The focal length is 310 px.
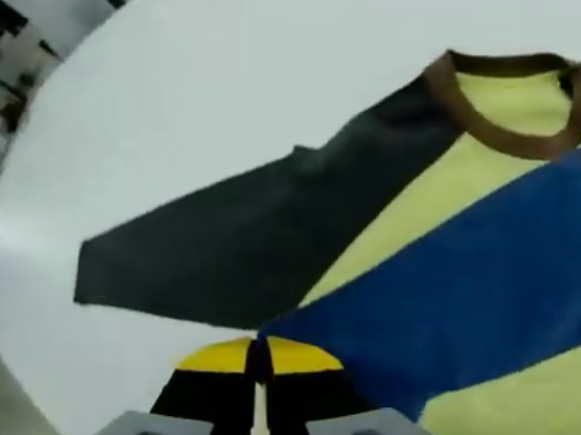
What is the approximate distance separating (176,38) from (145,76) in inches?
3.40

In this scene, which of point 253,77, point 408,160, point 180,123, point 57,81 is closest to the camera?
point 408,160

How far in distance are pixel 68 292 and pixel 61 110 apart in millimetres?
625

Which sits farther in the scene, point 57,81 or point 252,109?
point 57,81

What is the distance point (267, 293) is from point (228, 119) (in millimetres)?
182

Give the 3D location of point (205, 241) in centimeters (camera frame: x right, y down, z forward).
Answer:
(-7.1, 2.1, 25.3)

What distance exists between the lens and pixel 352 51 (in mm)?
258

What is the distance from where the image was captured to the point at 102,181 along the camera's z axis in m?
0.382

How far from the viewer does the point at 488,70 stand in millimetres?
180

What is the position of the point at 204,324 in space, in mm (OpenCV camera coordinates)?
(-68, 87, 231)

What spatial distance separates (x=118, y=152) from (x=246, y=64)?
22.3cm

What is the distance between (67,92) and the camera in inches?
27.96

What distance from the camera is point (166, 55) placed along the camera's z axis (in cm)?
43.2

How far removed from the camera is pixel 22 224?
1.779 ft

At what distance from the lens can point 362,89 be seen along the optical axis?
0.239 meters

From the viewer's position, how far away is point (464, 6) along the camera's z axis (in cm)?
21.7

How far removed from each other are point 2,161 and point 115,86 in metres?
5.140

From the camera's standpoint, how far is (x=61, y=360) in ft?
1.005

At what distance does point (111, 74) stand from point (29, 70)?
4788 mm

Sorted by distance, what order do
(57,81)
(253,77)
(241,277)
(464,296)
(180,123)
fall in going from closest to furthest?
(464,296) → (241,277) → (253,77) → (180,123) → (57,81)

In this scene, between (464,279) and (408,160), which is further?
(408,160)

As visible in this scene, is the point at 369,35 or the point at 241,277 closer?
the point at 241,277

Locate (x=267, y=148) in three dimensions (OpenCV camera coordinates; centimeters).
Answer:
(-1.9, -6.0, 26.2)
